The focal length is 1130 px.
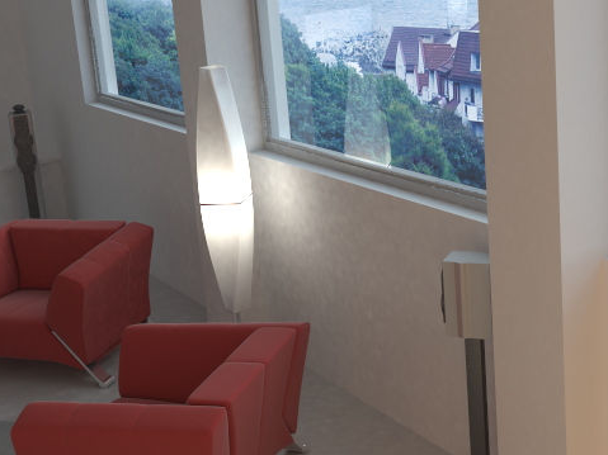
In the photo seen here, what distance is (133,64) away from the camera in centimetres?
816

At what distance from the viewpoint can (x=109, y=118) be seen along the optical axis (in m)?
8.47

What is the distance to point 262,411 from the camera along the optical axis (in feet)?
15.7

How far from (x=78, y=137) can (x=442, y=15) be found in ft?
16.3

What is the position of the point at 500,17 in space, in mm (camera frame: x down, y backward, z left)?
(-761, -4093, -708)

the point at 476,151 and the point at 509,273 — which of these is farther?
the point at 476,151

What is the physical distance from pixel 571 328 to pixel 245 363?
135cm

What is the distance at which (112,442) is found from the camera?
437 cm

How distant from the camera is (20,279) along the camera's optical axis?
714 centimetres

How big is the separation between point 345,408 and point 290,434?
729mm

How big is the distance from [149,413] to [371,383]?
5.84 feet

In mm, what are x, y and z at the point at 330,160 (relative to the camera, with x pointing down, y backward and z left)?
(-356, -5953, -139)

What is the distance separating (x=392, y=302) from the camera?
18.1ft

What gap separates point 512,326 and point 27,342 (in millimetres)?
3165

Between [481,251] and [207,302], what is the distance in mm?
2624

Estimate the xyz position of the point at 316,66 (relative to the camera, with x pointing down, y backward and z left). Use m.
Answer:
(-0.85, -5.92, -0.07)

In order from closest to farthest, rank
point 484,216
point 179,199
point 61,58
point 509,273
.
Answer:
point 509,273, point 484,216, point 179,199, point 61,58

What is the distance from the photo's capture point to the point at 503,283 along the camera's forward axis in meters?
4.42

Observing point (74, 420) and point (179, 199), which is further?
point (179, 199)

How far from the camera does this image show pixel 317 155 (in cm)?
608

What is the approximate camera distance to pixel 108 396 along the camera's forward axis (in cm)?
631

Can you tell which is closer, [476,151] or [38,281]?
[476,151]

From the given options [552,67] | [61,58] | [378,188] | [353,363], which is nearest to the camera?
[552,67]
